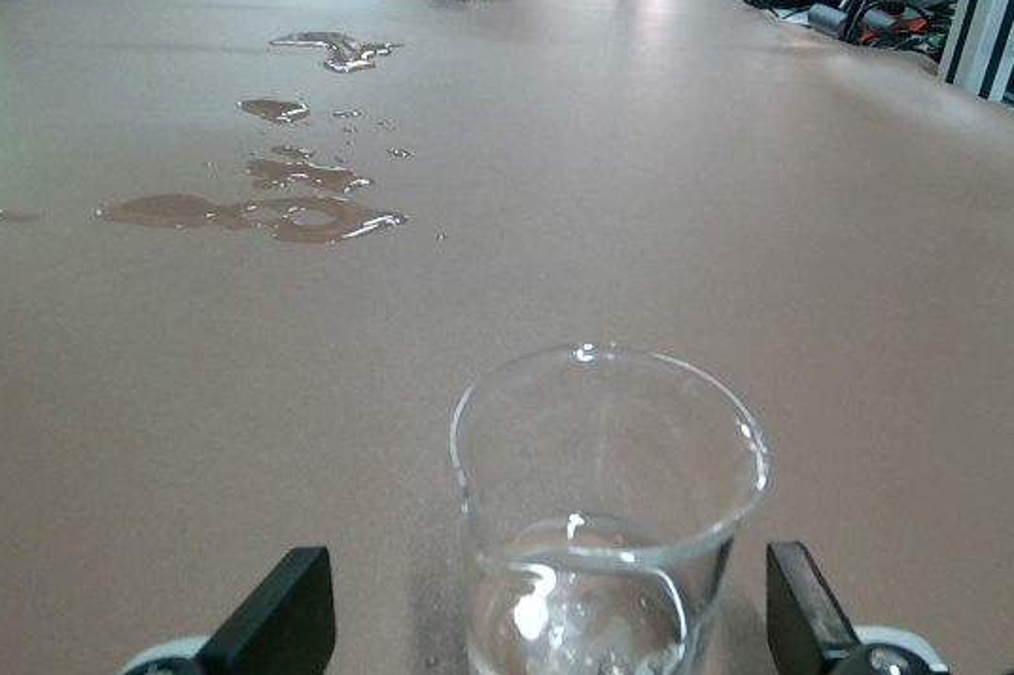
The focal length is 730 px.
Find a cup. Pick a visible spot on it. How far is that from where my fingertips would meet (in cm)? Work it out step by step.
Where the fingertips would meet: pixel (553, 553), depth ≈ 16.4 cm
Cup: pixel (611, 464), depth ≈ 20.3 cm
Forward = object depth - fingertip depth = 20.3 - 16.4 = 3.9 cm
Right of the fingertips ≈ 1.4 cm
Down from the fingertips ≈ -1.0 cm
Total distance = √(forward² + right² + down²) = √(3.9² + 1.4² + (-1.0)²) = 4.3 cm
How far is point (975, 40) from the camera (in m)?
0.573
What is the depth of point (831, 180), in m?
0.419
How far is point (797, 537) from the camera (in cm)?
18.6
